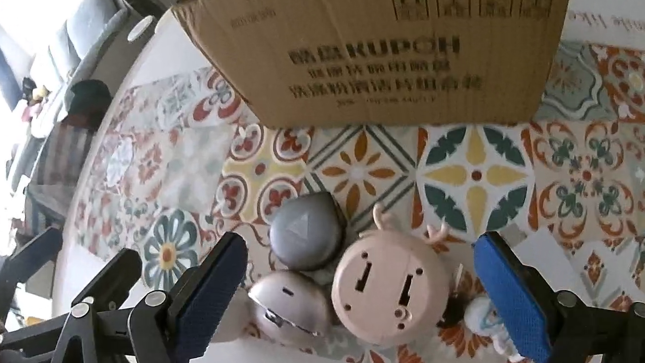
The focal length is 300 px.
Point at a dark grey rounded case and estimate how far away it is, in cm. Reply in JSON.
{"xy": [303, 232], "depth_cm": 19.1}
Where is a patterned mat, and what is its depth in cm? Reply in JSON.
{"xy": [601, 168], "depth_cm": 17.9}
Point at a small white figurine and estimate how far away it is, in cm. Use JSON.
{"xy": [485, 320], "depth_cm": 14.0}
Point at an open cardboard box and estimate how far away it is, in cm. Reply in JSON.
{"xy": [380, 49], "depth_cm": 16.4}
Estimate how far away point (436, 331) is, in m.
0.165
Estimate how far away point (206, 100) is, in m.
0.329
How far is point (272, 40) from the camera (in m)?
0.165
